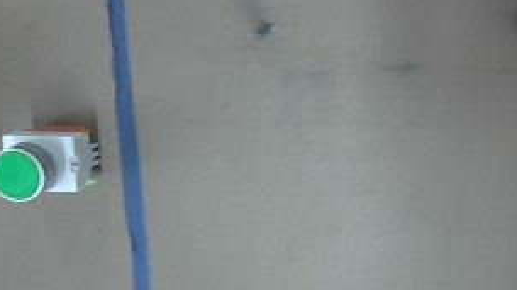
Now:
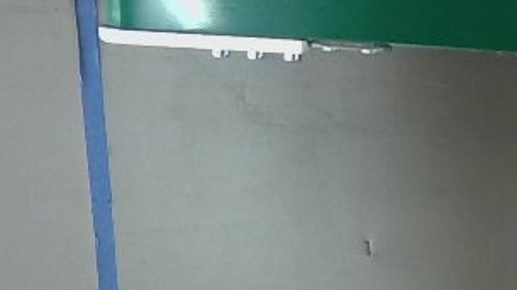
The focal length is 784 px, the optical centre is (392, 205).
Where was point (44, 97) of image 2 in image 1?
out of view
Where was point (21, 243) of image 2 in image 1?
[480, 279]
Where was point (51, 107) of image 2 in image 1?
out of view
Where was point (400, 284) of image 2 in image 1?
out of view
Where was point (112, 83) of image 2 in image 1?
out of view
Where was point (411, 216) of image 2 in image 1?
out of view
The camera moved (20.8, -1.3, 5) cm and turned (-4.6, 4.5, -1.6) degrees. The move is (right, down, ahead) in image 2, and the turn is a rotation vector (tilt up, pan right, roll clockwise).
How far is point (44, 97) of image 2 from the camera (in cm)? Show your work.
Match in image 1: out of view, so can't triangulate
Depth ≈ 38.4 cm
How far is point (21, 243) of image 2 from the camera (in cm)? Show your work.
Match in image 1: (480, 279)
Lens distortion: small
With the camera's turn undone = (480, 279) rotated by (4.6, -4.5, 1.6) degrees = (417, 217)
Parallax in x = 417 - 21 = 396 px
Pixels from centre = 417 - 392 = 25 px
Depth = (focal length * move right - pixels from centre * move ahead) / parallax = (784 * 20.8 - 25 * 5) / 396 = (16307.2 - 125) / 396 = 16182.2 / 396 = 40.9 cm
